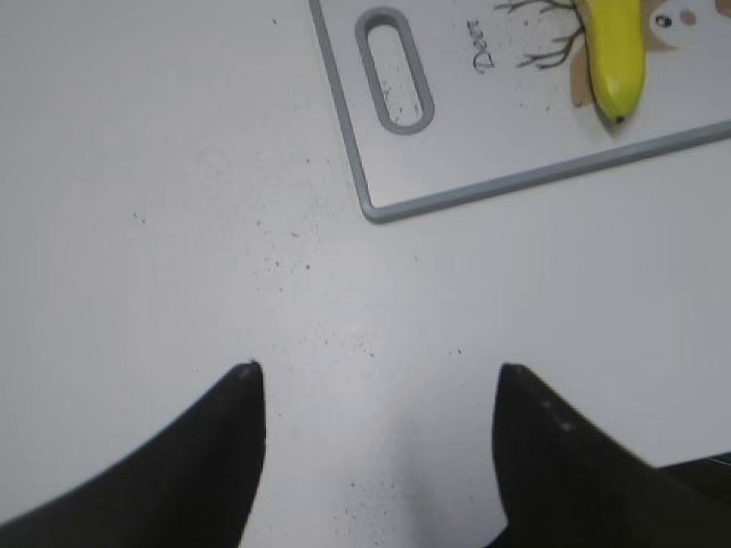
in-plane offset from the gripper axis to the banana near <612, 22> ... Right 15.4 cm, up 8.1 cm.
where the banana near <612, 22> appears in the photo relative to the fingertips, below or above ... Above.
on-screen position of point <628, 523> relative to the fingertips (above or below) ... Below.
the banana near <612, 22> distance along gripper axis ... 29.2 cm.
